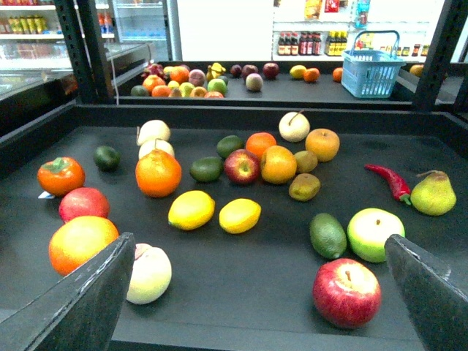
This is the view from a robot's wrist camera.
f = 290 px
Is the red apple seen at (346, 292) most distant from the left or right edge of the photo?

left

Someone behind the camera is looking at the pale peach seen at (150, 273). Which way should they turn their head to see the red apple seen at (346, 292), left or right?

right

Is the sign of range_to(the red apple seen at (346, 292)) minus range_to(the bright yellow oval lemon seen at (191, 209)) negative or positive?

negative

In a selfie-style mirrored version of this photo, is the pale peach seen at (150, 273) on the left side?

no

